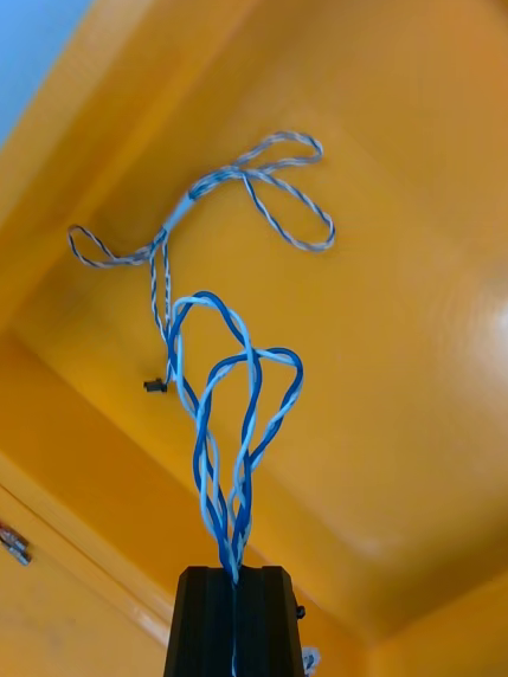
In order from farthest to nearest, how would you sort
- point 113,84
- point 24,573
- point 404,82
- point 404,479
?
point 24,573 → point 404,479 → point 404,82 → point 113,84

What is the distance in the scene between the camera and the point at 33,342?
260mm

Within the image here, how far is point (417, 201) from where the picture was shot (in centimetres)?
21.3

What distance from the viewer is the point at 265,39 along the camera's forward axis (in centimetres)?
20.1

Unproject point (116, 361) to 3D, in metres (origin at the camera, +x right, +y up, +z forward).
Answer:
(-0.076, -0.013, 0.257)

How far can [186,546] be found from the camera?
25.0 centimetres

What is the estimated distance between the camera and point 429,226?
8.49 inches

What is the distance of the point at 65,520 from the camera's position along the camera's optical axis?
21.5 cm

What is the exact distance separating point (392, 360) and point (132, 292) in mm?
137

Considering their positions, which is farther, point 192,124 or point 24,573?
point 24,573

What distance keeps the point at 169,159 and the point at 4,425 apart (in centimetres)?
15.0

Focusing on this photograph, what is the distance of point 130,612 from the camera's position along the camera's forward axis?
0.227 meters

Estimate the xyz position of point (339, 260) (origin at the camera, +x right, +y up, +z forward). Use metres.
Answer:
(0.040, 0.037, 0.225)

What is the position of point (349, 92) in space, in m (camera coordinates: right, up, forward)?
(0.041, 0.105, 0.203)

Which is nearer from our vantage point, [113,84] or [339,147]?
[113,84]

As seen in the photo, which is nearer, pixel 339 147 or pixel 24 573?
pixel 339 147

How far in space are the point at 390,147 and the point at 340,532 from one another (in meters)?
0.208

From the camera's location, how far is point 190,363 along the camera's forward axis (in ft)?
0.823

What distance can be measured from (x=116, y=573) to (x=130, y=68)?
21.8 cm

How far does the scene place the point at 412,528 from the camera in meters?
0.267

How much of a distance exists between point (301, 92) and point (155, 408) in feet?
0.573

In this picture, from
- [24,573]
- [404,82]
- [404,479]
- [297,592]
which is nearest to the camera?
[404,82]

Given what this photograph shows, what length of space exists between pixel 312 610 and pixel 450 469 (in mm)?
127
